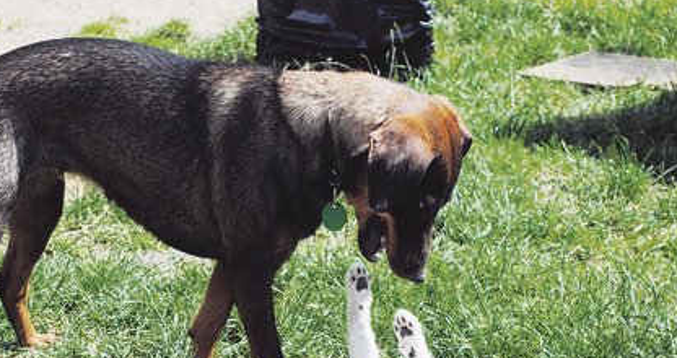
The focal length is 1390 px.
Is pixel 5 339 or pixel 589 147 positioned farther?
pixel 589 147

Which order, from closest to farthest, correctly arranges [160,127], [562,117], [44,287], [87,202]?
[160,127]
[44,287]
[87,202]
[562,117]

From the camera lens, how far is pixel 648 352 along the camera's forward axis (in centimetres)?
430

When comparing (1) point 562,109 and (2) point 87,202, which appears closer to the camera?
(2) point 87,202

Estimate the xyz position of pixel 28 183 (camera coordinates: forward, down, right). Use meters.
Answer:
(4.44, 0.01, -1.00)

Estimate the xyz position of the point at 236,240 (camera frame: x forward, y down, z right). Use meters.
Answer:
(4.02, 0.18, -0.29)

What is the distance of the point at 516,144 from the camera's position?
259 inches

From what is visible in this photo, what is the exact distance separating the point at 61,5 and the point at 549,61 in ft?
11.8

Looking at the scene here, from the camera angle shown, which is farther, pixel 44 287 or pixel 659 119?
pixel 659 119

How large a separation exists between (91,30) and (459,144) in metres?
5.36

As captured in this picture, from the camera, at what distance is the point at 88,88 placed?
424cm

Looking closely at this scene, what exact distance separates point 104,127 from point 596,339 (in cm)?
165

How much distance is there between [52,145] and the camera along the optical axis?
13.8 feet

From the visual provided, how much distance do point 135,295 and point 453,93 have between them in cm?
291

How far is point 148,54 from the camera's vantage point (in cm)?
437

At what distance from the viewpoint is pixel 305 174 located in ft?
12.9

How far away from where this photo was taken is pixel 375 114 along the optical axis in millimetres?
3833

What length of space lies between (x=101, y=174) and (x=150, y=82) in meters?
0.33

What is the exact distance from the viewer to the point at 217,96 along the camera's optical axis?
4.19m

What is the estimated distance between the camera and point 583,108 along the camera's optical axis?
23.7ft

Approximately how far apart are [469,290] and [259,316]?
103 cm

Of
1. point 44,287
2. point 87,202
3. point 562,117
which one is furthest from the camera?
point 562,117

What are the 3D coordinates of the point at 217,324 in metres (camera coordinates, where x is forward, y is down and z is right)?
(4.34, 0.46, -0.38)
